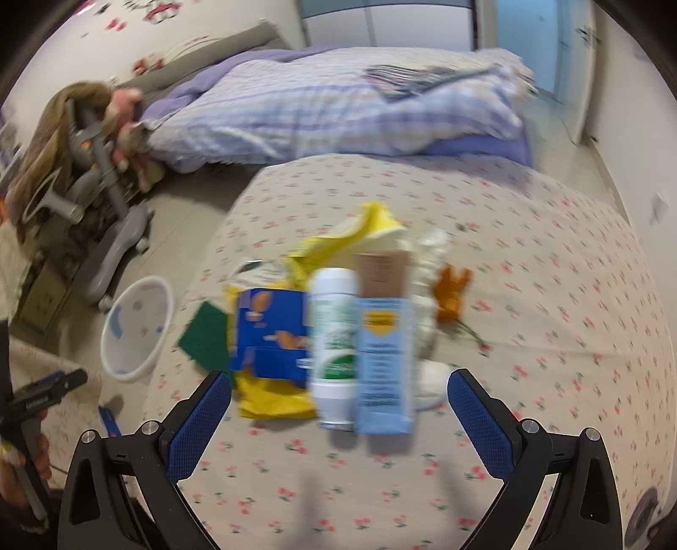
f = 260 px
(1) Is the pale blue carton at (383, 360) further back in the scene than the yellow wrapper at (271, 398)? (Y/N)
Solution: N.
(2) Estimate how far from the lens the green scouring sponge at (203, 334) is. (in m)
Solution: 0.227
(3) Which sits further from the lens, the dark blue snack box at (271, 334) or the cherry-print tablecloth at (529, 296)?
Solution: cherry-print tablecloth
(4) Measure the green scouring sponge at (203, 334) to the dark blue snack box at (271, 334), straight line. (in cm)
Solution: 8.5
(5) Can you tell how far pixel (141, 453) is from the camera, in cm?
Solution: 4.8
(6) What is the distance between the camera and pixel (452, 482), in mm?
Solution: 155
